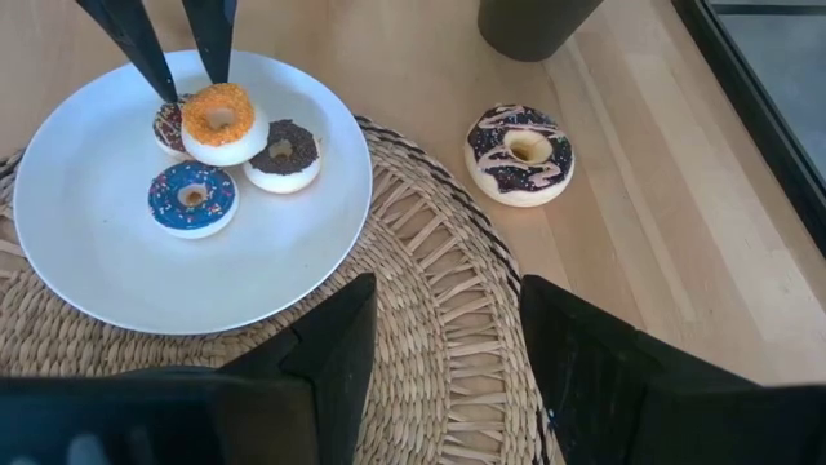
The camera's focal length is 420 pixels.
If this photo were printed on thin paper and viewed from the printed side, on which side would the white plate at column 156, row 283 be: right or left?
(1) left
(2) right
Answer:
(1) left
After releasing the blue sprinkled donut at column 194, row 193, which way in the camera image should the wrist move to get to the chocolate-topped donut at column 518, row 147, right or left?
(1) right
(2) left
Answer:
(1) right
Suppose a fan blew on the blue sprinkled donut at column 194, row 193 from the side that faces away from the centre of the picture. Which way would it get pushed, right or left?
(1) left
(2) right
Answer:
(2) right
Would someone who claims the white plate at column 156, row 283 lies right of the image centre be mistaken?
(1) yes
(2) no
Answer:
(1) yes
